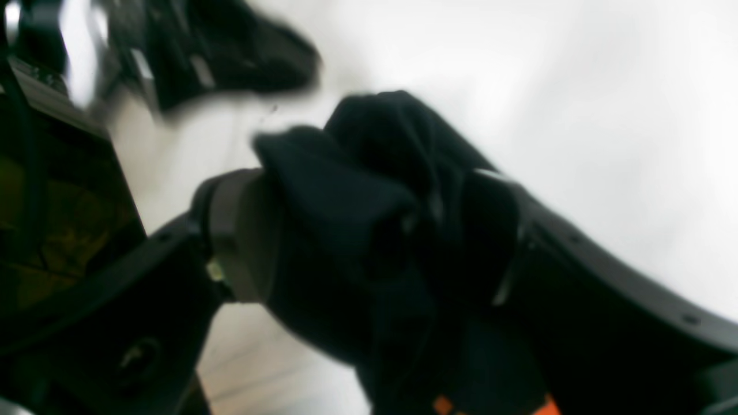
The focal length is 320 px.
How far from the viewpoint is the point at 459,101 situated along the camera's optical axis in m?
0.24

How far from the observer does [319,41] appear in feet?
0.98

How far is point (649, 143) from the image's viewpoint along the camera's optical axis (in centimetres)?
19.4

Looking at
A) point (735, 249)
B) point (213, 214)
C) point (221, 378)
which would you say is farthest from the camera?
point (221, 378)

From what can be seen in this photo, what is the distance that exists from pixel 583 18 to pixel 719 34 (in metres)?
0.07

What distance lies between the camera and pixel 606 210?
19.7 centimetres

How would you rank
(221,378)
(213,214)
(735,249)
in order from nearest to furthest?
(213,214) < (735,249) < (221,378)

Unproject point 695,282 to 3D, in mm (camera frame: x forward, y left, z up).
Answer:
(176, -184, -42)

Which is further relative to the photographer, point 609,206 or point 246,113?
point 246,113

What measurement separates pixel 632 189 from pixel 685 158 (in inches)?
1.30

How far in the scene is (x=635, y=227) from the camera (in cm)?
19.0

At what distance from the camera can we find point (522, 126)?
221mm

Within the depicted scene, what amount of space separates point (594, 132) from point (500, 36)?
0.10 m

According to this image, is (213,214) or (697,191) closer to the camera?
(213,214)

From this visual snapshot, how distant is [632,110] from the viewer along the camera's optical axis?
198mm

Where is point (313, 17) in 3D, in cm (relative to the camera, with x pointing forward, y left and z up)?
(30.8, 5.4, 18.7)

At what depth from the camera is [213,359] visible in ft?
0.88

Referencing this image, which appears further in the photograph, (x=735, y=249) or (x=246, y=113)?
(x=246, y=113)

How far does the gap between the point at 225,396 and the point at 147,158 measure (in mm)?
272

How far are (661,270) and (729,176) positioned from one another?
2.62 inches

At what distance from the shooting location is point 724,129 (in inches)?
7.13

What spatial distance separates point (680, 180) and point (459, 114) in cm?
14.0

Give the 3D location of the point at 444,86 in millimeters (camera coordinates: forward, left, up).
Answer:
(245, -58, 94)
